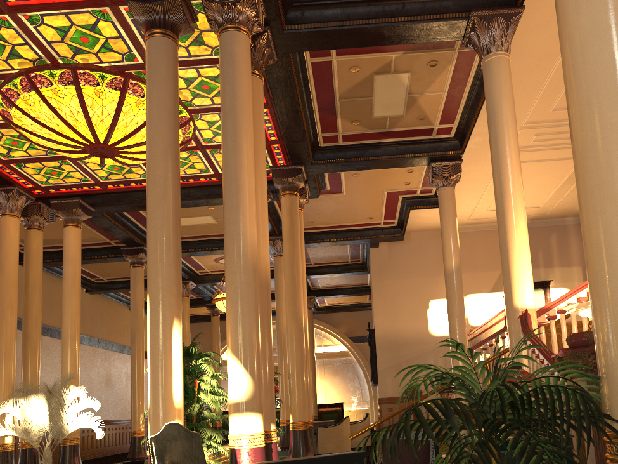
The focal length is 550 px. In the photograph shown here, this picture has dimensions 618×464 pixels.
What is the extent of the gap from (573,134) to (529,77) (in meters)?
7.71

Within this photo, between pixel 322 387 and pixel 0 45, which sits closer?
pixel 0 45

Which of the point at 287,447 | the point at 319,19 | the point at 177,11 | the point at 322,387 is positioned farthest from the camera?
the point at 322,387

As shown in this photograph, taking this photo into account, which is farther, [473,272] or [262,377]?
[473,272]

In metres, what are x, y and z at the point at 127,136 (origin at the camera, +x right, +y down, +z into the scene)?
(-2.90, -1.46, 9.55)

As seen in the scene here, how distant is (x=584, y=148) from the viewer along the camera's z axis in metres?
2.41

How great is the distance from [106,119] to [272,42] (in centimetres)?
304

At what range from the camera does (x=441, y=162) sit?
11333mm

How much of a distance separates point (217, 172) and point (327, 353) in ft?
54.6

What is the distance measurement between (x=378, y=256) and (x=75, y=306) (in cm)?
859

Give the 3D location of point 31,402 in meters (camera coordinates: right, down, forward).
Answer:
(-5.31, 3.28, 10.74)

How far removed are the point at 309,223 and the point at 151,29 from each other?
9.02 meters

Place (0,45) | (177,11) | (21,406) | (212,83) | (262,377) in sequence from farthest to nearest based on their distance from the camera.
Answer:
1. (21,406)
2. (212,83)
3. (0,45)
4. (177,11)
5. (262,377)

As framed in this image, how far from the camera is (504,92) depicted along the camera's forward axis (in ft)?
23.3

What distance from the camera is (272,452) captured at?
6072 mm

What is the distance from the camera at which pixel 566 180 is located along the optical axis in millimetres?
13663

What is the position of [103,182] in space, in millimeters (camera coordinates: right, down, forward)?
(-4324, -974, 12428)

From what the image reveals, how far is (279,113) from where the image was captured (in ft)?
31.2

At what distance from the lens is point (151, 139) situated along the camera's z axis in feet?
21.0

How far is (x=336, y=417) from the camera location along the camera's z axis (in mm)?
23237

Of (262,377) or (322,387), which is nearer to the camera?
(262,377)

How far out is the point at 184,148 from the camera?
10.9 metres

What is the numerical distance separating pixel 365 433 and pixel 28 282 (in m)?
8.99
